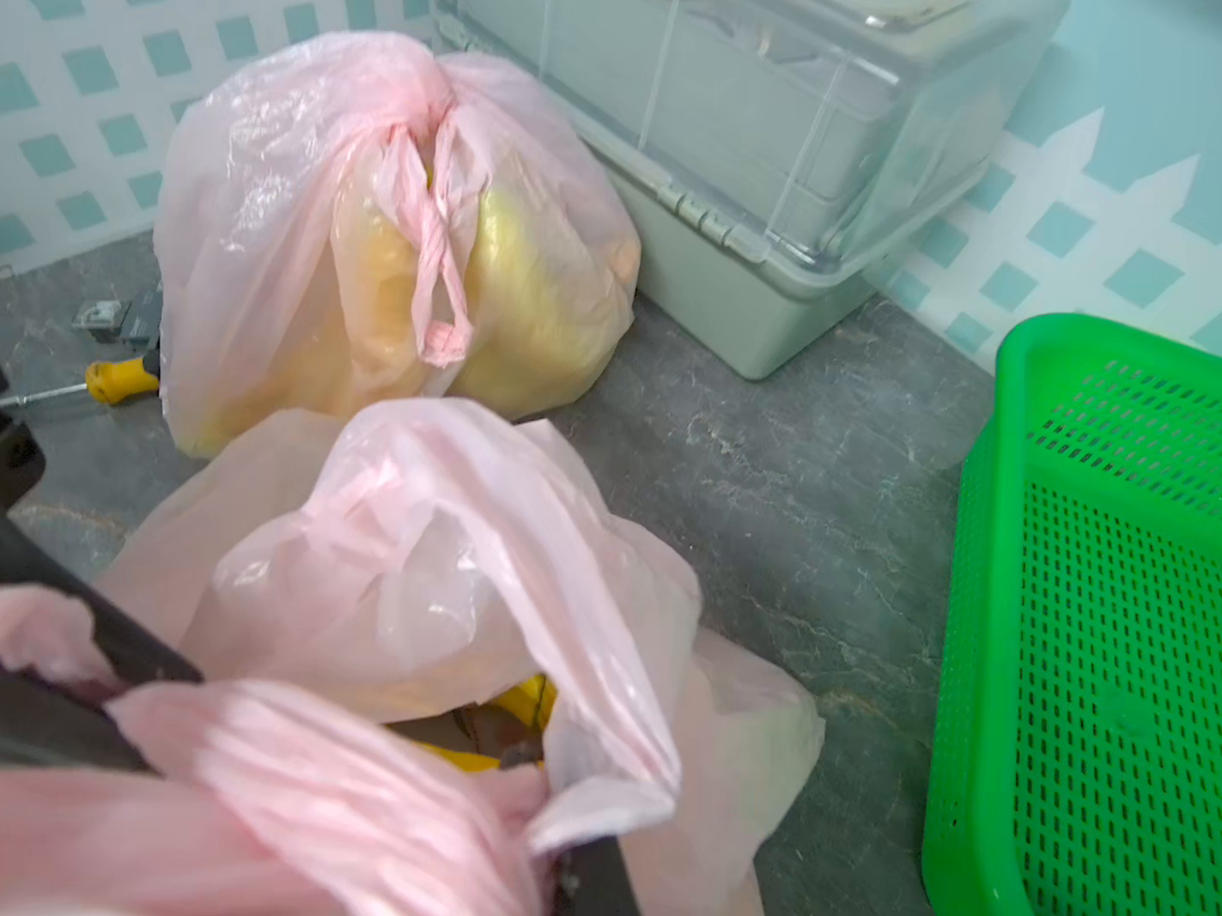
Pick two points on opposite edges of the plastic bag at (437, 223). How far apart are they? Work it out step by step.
True size ≈ 27.3 cm
Opposite edges: (158, 257), (617, 202)
Size in pixels = √((617 - 158)² + (257 - 202)²) = 462 px
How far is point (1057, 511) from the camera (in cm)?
40.5
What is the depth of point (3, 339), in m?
0.432
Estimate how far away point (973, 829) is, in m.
0.217
